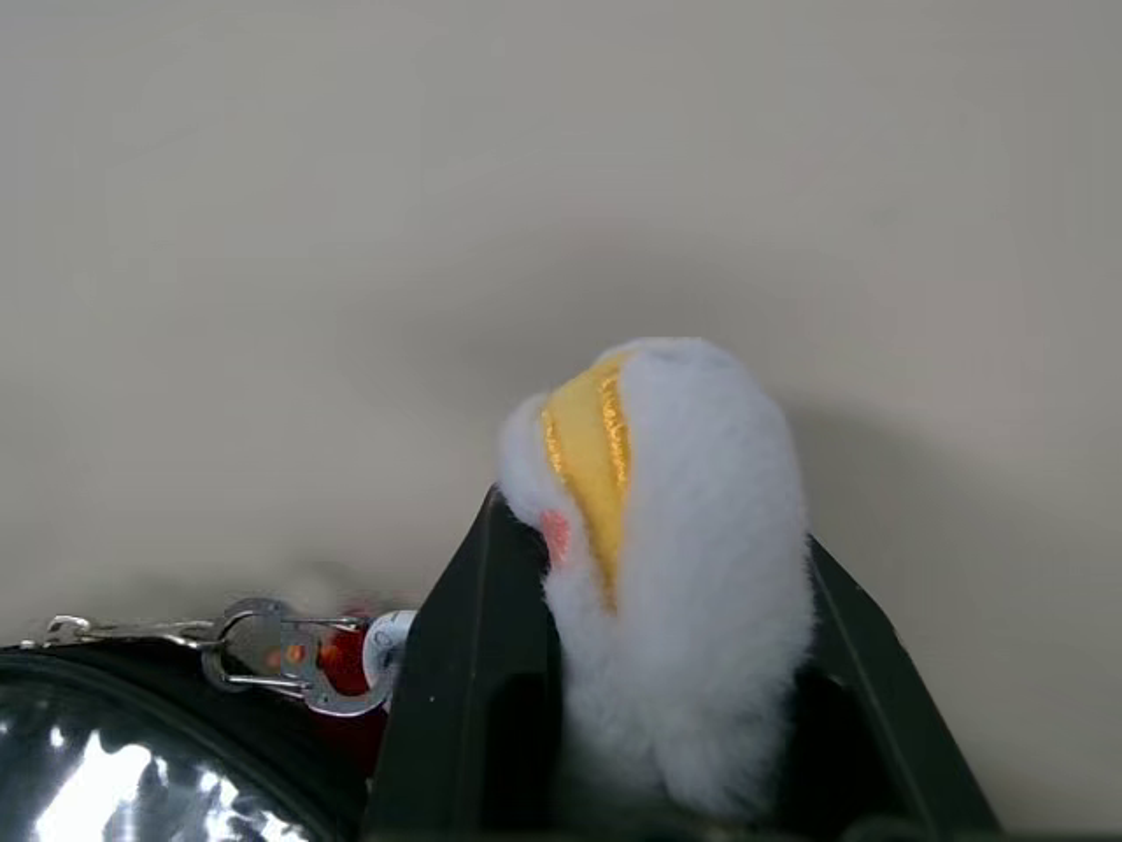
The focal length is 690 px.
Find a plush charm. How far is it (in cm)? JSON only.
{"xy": [653, 472], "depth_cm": 6.4}
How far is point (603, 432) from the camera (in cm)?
6.9
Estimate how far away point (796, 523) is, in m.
0.067
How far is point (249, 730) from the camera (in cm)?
10.9
